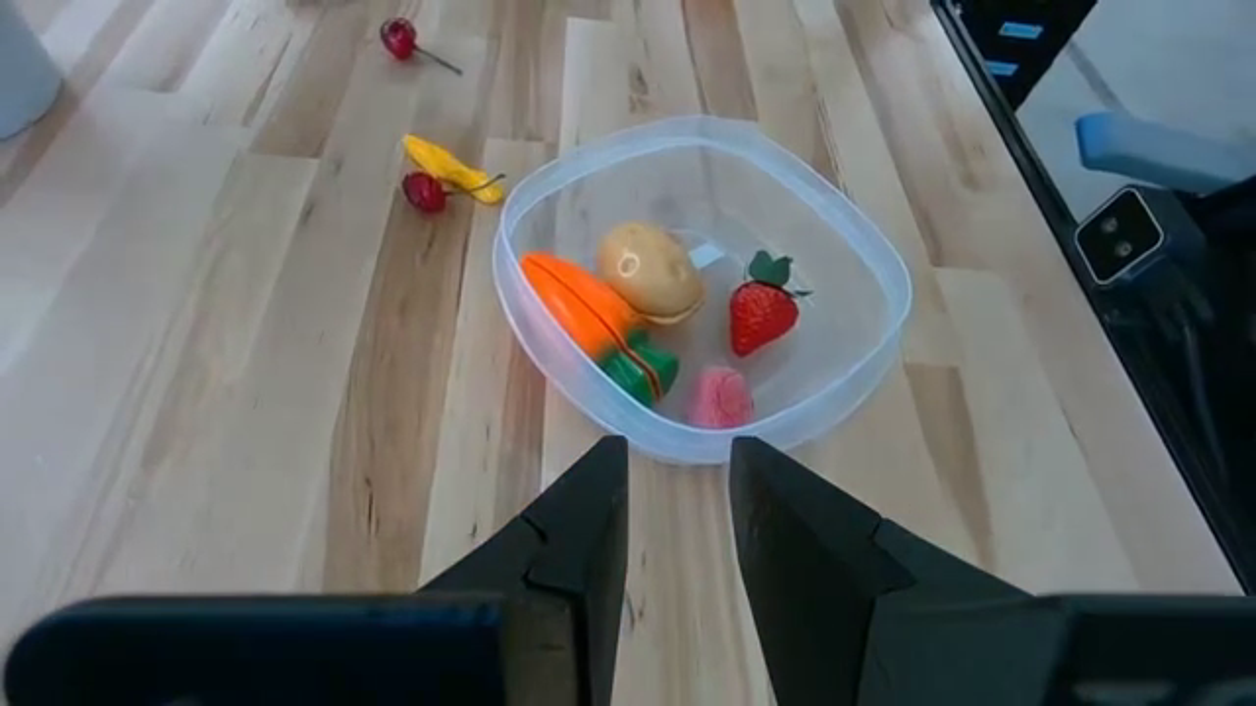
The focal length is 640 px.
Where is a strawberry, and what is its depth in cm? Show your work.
Location: (760, 304)
Endpoints: (740, 356), (789, 258)
Span in the image = sqrt((789 - 740)**2 + (356 - 258)**2) = 110 px
Real span ~ 5.3 cm
Distance from the camera = focal length * real span / span in the image = 640 * 5.3 / 110 = 30.8 cm
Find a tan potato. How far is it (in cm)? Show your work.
Location: (648, 271)
Endpoints: (611, 232), (696, 311)
Span in the image = sqrt((696 - 611)**2 + (311 - 232)**2) = 116 px
Real span ~ 5.6 cm
Distance from the camera = focal length * real span / span in the image = 640 * 5.6 / 116 = 30.9 cm
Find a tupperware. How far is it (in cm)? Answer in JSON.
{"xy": [691, 175], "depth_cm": 36.9}
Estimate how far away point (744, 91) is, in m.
0.443
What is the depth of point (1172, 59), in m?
2.539
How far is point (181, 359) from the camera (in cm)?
27.9
